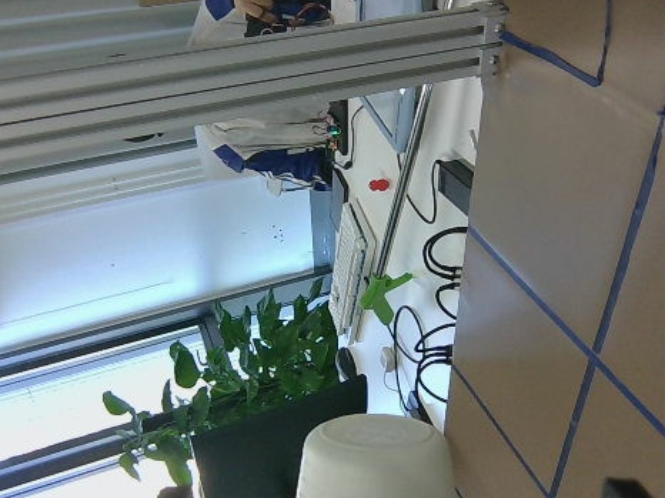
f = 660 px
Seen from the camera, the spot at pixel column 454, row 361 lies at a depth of 0.94 metres.
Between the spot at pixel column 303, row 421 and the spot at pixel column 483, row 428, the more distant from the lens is the spot at pixel column 303, row 421.
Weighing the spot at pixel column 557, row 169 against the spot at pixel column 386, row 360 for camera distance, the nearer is the spot at pixel column 557, row 169.
